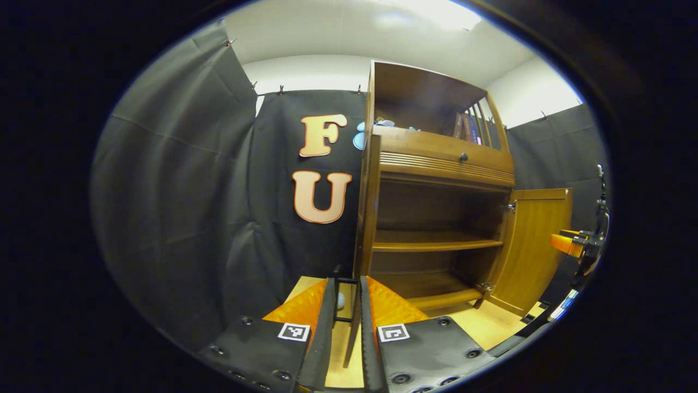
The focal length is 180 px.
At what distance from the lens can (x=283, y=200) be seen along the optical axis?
97.4cm

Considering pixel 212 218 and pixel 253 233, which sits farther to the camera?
pixel 253 233

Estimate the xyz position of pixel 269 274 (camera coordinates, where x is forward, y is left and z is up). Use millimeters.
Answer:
(920, 489, -529)

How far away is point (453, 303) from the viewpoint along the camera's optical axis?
468 mm

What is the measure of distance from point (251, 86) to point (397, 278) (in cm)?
161.9

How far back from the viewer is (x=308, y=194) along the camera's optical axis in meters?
0.941

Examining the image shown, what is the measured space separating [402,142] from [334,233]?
682 mm

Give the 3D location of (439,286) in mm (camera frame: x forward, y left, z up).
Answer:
(643, -433, -466)

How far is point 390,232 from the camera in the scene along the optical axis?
710mm

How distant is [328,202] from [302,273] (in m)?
0.541

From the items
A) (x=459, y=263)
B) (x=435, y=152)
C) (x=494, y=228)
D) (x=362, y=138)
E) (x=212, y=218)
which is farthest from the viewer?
(x=362, y=138)

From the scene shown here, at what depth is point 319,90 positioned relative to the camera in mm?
1019

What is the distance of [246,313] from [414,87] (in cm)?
166.9

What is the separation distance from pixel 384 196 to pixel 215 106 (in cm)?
101.2

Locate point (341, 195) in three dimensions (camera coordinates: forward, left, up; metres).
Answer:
(0.925, 0.034, 0.027)

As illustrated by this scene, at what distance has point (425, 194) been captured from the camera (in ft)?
2.700

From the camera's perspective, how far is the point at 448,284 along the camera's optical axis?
64.9cm

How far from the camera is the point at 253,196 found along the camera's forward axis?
884mm

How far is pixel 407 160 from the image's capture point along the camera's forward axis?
0.445m

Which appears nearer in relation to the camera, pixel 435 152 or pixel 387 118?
pixel 435 152

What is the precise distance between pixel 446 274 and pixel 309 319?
0.979m

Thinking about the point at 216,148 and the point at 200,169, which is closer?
the point at 200,169

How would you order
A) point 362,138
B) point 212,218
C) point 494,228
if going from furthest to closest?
point 362,138 → point 212,218 → point 494,228
